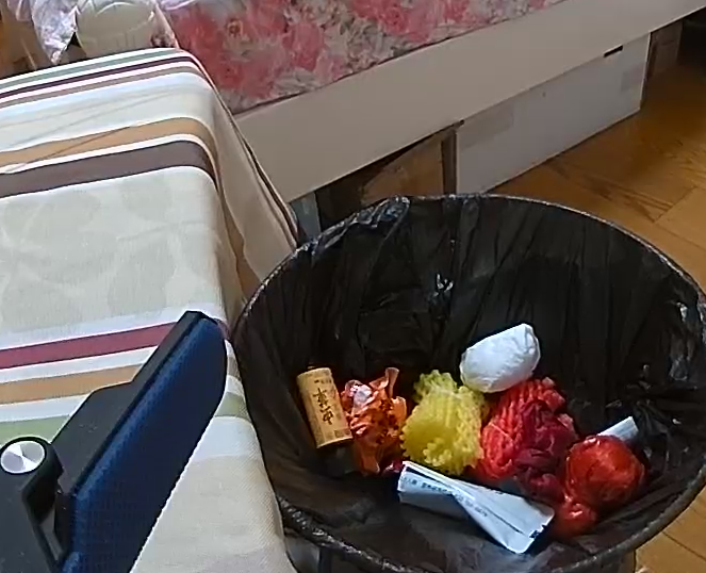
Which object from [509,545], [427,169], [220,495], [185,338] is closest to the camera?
[185,338]

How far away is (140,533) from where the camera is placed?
0.288 ft

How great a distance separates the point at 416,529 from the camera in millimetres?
352

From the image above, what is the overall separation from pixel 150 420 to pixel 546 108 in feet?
4.378

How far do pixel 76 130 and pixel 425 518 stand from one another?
1.075ft

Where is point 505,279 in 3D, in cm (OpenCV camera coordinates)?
(10.0, -0.4, 42.9)

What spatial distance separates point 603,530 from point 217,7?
684 mm

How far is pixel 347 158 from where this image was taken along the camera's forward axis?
100.8 centimetres

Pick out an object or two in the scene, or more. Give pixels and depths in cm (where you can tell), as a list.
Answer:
- white crumpled wad [501, 359]: 40.9 cm
- yellow foam fruit net [442, 418]
- folded white paper packet [474, 503]: 36.4 cm
- orange wrapper [373, 412]: 40.4 cm

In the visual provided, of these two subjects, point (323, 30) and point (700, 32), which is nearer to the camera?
point (323, 30)

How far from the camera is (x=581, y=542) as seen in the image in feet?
0.994

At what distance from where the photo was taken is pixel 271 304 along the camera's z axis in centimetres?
39.2

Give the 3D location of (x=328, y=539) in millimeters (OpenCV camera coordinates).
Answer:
(-14, 110, 272)

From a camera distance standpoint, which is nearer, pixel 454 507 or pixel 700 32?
pixel 454 507

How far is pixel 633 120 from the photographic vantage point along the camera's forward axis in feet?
4.897

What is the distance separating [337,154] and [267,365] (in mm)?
657

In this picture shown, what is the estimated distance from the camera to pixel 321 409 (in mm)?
398

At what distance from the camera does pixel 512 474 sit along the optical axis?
1.264ft
